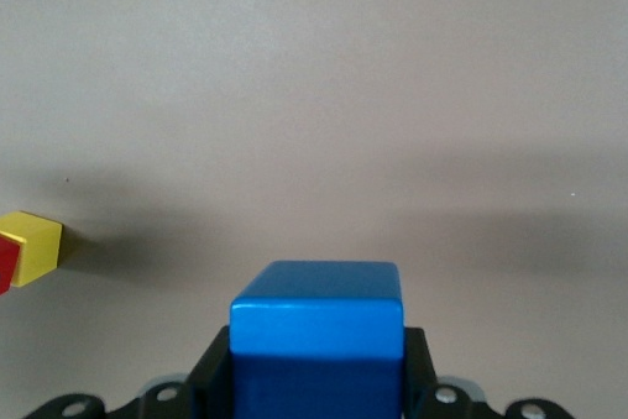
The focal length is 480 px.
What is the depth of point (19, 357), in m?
0.504
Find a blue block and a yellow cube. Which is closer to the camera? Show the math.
Blue block: pixel (315, 359), depth ≈ 13.4 cm
Yellow cube: pixel (29, 244), depth ≈ 42.6 cm
Comparison: 13.4 < 42.6
Closer: blue block
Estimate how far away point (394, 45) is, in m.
0.407
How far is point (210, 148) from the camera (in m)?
0.439
